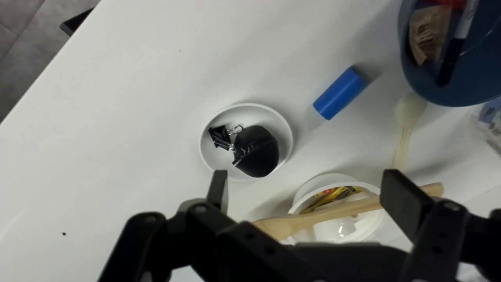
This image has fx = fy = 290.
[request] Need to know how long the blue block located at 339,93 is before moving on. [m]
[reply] 0.059 meters
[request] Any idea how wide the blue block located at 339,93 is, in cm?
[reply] 2.9 centimeters
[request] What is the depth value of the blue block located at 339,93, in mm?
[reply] 326 millimeters
